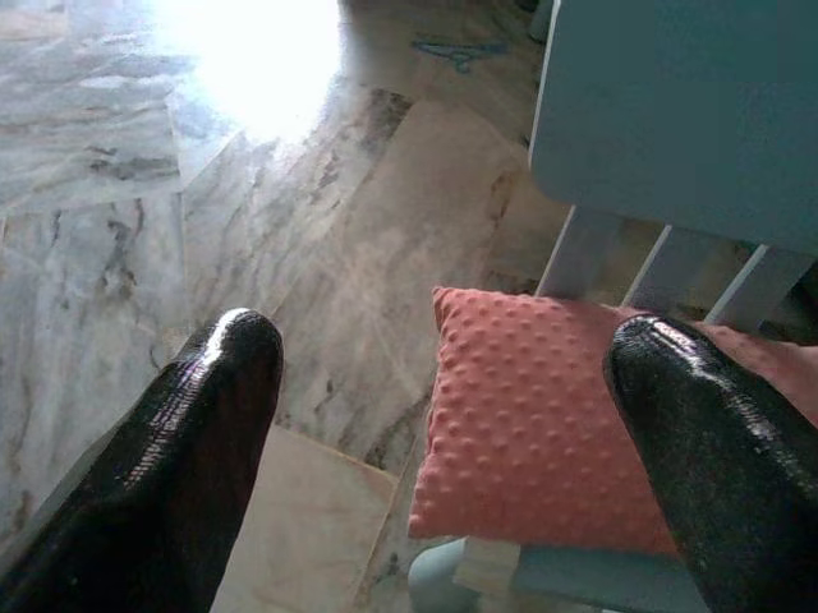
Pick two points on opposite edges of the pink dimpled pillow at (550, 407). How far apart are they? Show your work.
Actual size ≈ 22.9 cm
Edge pixels: (542, 542), (558, 300)
Apparent size = √((558 − 542)² + (542 − 300)²) = 243 px
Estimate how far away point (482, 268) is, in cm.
102.0
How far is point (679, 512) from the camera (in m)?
0.077
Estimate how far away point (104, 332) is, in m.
0.875
